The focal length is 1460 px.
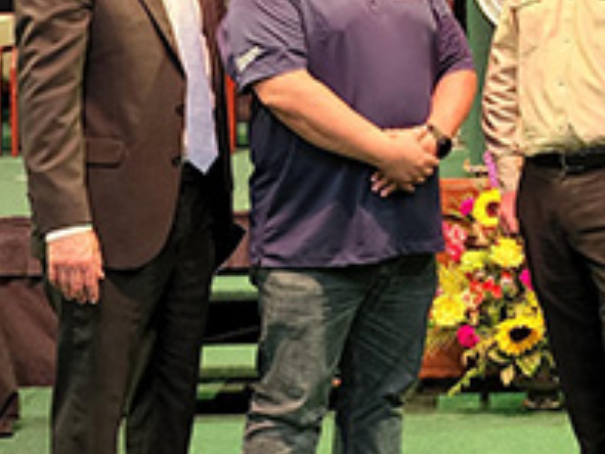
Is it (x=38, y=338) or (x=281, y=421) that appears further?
(x=38, y=338)

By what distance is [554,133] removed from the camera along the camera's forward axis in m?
2.54

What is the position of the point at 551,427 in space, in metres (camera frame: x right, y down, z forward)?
(0.70, 0.57, 4.09)

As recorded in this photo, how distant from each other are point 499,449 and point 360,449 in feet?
3.54

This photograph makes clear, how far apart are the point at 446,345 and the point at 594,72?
2101mm

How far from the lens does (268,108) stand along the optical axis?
2660 mm

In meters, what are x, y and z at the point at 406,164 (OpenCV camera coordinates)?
(0.19, -0.11, 2.62)

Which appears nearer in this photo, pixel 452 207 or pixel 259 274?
pixel 259 274

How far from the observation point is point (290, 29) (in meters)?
2.62

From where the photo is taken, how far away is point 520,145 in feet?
8.75

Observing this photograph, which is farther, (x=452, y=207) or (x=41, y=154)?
(x=452, y=207)

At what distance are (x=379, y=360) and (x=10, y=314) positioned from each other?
2.24 metres

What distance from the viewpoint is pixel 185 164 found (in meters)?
2.78

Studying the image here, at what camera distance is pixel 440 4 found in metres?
2.81

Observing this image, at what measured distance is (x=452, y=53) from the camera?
2.82 metres

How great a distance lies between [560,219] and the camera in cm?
258

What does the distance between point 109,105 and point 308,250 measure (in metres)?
0.44

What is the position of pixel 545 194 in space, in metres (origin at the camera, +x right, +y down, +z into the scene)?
(0.44, -0.06, 2.60)

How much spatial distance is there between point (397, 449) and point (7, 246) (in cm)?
215

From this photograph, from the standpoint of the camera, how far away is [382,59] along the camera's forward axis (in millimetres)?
2664

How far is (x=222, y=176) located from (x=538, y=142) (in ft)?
2.21
